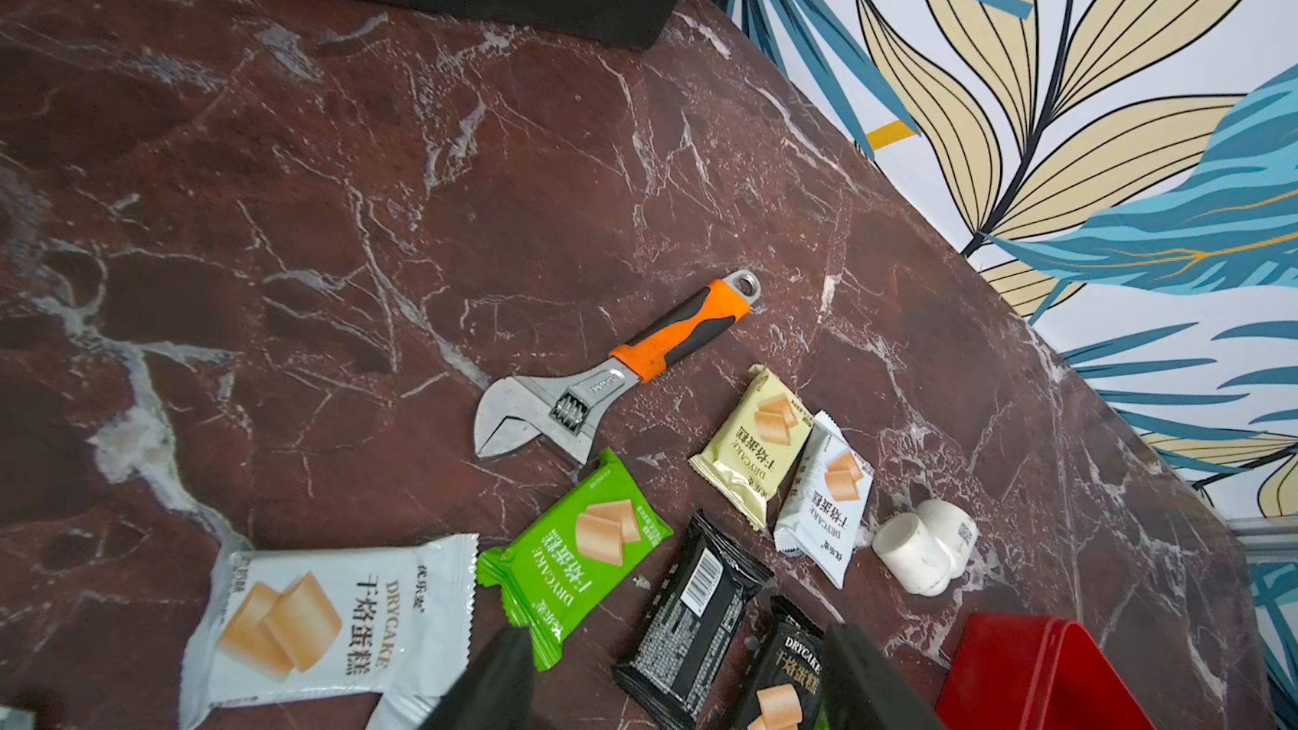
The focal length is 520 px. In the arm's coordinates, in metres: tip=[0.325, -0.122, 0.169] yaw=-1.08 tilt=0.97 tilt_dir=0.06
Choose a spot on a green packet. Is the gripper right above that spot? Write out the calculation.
Green packet: at (593, 536)
Where the gripper would land: (483, 606)
Gap right in the image ~ 0.041 m
Gap up in the image ~ 0.027 m
Image right, in the arm's axes = (cos(yaw), sin(yaw)) = (cos(-1.08), sin(-1.08)) = (0.471, -0.882)
Image up, in the arm's axes = (-sin(yaw), cos(yaw)) = (0.882, 0.471)
Move = gap right * image right + gap up * image up = 0.041 * (0.471, -0.882) + 0.027 * (0.882, 0.471) = (0.043, -0.023) m
New position = tip + move = (0.325, -0.122) + (0.043, -0.023) = (0.368, -0.145) m
Length of the move = sqrt(0.043**2 + (-0.023)**2) = 0.049 m
Lined up (within 0.02 m)? 0.049 >= 0.02, so no
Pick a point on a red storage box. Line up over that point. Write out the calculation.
Red storage box: at (1038, 705)
Where the gripper would land: (483, 606)
Gap right in the image ~ 0.284 m
Gap up in the image ~ -0.051 m
Image right, in the arm's axes = (cos(yaw), sin(yaw)) = (cos(-1.08), sin(-1.08)) = (0.471, -0.882)
Image up, in the arm's axes = (-sin(yaw), cos(yaw)) = (0.882, 0.471)
Move = gap right * image right + gap up * image up = 0.284 * (0.471, -0.882) + (-0.051) * (0.882, 0.471) = (0.089, -0.275) m
New position = tip + move = (0.325, -0.122) + (0.089, -0.275) = (0.414, -0.397) m
Length of the move = sqrt(0.089**2 + (-0.275)**2) = 0.289 m
Lined up to begin with (within 0.02 m)? 0.289 >= 0.02, so no
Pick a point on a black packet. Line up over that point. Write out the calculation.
Black packet: at (665, 673)
Where the gripper would land: (483, 606)
Gap right in the image ~ 0.078 m
Gap up in the image ~ -0.027 m
Image right, in the arm's axes = (cos(yaw), sin(yaw)) = (cos(-1.08), sin(-1.08)) = (0.471, -0.882)
Image up, in the arm's axes = (-sin(yaw), cos(yaw)) = (0.882, 0.471)
Move = gap right * image right + gap up * image up = 0.078 * (0.471, -0.882) + (-0.027) * (0.882, 0.471) = (0.013, -0.082) m
New position = tip + move = (0.325, -0.122) + (0.013, -0.082) = (0.338, -0.204) m
Length of the move = sqrt(0.013**2 + (-0.082)**2) = 0.083 m
Lined up to begin with (within 0.02 m)? 0.083 >= 0.02, so no
